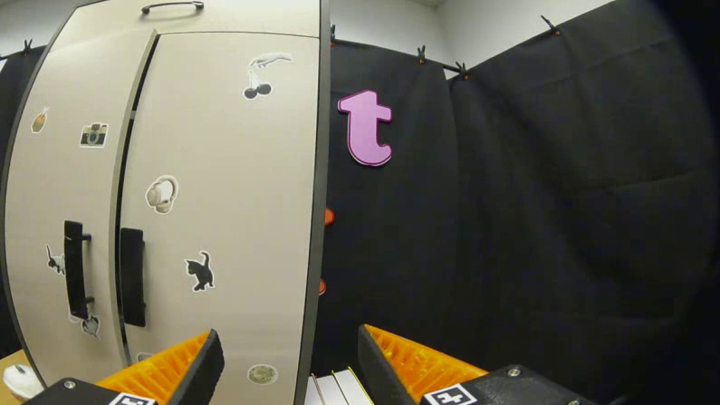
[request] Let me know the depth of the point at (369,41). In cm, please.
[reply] 145.1 cm
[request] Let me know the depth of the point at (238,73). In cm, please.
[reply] 32.8 cm
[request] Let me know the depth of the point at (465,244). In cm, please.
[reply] 94.1 cm
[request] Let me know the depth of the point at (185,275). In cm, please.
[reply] 28.2 cm
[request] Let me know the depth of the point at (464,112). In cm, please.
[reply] 101.5 cm
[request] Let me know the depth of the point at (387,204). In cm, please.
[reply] 85.4 cm
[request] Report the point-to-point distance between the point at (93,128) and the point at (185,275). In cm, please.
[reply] 23.7 cm
